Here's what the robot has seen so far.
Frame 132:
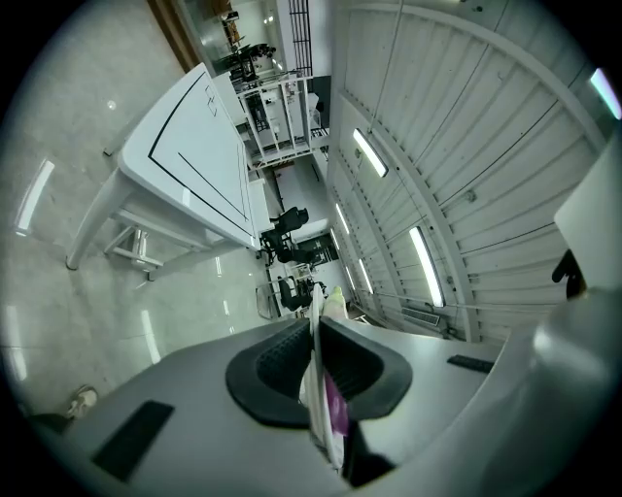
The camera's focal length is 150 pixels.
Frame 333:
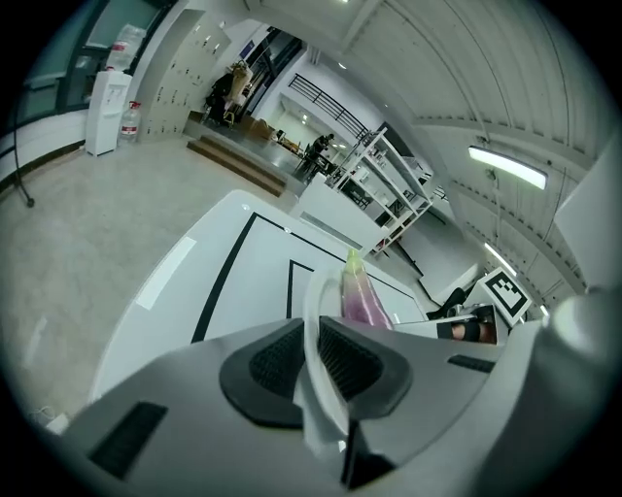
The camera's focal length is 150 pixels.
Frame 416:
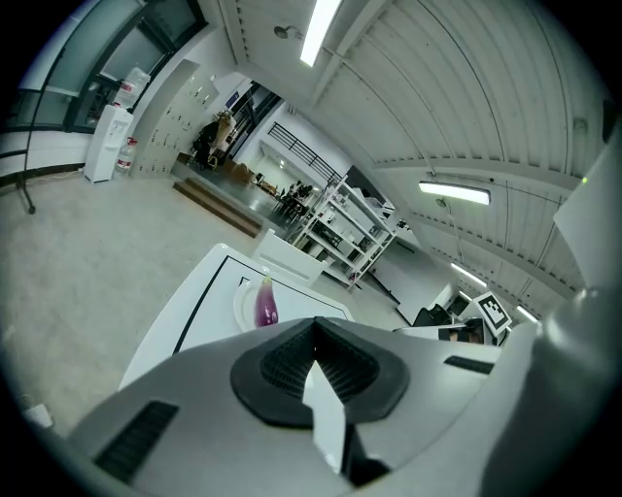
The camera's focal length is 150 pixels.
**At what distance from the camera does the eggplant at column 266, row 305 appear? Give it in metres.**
0.30

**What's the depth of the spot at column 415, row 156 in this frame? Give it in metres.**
1.93

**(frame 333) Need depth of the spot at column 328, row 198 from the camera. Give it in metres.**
0.44

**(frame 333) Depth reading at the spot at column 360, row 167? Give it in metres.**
2.32

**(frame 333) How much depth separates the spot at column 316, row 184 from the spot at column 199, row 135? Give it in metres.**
1.31

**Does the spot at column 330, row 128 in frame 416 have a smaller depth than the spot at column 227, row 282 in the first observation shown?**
no

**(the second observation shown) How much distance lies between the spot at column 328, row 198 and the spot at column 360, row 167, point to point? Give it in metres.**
2.39

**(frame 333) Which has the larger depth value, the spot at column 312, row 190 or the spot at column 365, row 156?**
spot at column 365, row 156

